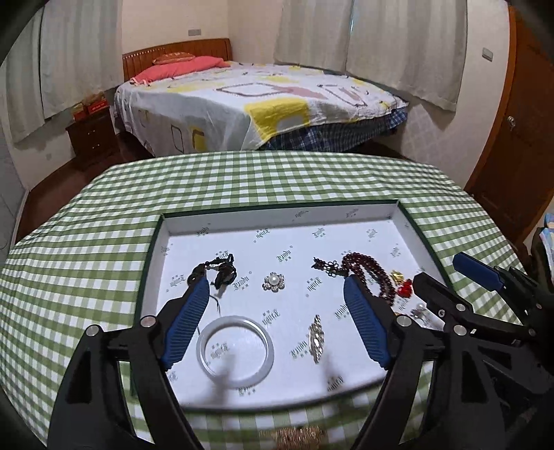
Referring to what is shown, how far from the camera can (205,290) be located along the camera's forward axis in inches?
4.29

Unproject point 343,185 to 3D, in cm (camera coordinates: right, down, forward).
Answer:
(12.4, -7.0, 37.7)

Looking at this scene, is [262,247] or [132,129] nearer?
[262,247]

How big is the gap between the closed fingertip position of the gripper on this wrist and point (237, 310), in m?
0.09

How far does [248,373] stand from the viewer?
0.15 meters

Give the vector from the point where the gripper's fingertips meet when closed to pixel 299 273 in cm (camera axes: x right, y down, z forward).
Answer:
(2.5, 2.0, 9.7)

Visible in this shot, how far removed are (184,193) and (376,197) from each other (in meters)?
0.34

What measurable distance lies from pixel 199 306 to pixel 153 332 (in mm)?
35

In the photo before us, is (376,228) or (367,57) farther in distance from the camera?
(367,57)

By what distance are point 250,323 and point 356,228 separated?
7.37 inches

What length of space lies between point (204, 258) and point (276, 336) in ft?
0.39

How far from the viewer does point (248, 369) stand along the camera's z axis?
0.15 metres

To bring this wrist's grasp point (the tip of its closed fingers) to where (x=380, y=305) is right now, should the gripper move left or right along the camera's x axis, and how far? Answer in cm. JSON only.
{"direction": "right", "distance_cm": 4.8}

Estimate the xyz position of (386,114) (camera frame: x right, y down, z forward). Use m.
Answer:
(0.646, -0.642, 1.014)

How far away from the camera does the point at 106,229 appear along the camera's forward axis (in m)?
0.26

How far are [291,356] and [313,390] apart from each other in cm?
3.9

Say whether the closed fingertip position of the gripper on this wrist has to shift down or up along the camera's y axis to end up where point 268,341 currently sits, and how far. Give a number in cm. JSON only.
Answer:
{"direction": "down", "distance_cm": 7.0}

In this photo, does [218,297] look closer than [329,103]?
Yes

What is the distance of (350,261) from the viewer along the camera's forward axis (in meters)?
0.23

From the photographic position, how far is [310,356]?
16.4 centimetres

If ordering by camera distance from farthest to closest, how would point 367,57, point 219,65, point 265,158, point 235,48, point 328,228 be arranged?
point 235,48 → point 219,65 → point 367,57 → point 265,158 → point 328,228

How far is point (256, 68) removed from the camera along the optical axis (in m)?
1.43

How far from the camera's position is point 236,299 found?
203mm

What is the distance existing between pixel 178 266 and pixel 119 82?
2267mm

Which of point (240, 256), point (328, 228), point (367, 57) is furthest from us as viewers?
point (367, 57)

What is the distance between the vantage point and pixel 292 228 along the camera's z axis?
274 mm

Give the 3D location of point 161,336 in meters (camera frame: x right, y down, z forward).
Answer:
(-0.045, 0.045, 0.066)
